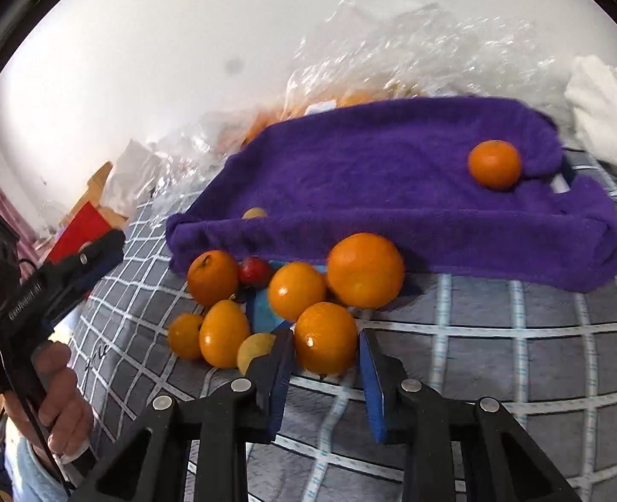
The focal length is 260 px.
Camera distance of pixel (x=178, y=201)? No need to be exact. Its depth is about 368 millimetres.
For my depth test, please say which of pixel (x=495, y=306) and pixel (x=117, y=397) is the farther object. Pixel (x=117, y=397), by depth.
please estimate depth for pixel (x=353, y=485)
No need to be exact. The camera is 78 millimetres from pixel (x=353, y=485).
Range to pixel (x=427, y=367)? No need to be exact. I'd say 106 millimetres.
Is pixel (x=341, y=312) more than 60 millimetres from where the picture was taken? Yes.
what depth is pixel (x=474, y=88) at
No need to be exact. I'd say 230 millimetres.
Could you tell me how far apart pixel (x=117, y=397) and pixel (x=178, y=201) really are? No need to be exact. About 292 millimetres apart.
